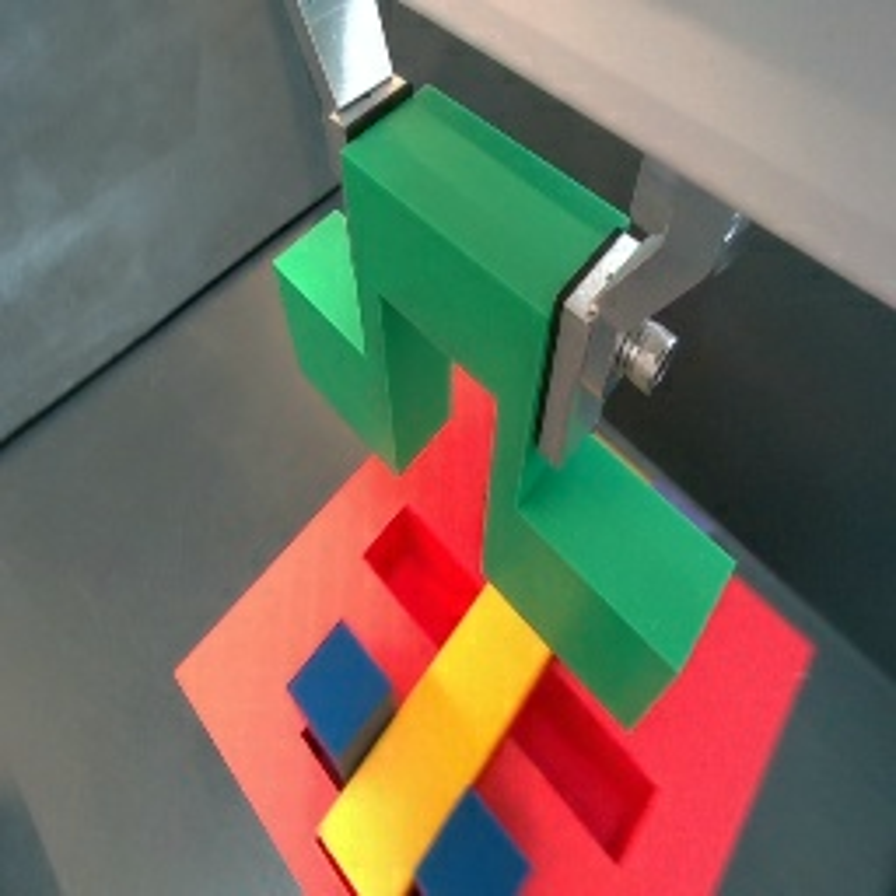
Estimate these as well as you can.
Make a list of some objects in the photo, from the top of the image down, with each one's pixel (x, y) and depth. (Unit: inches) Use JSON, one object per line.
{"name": "blue block", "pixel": [341, 691], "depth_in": 8.3}
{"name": "yellow block", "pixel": [446, 733], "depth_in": 9.1}
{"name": "red board", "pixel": [596, 806], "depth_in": 11.1}

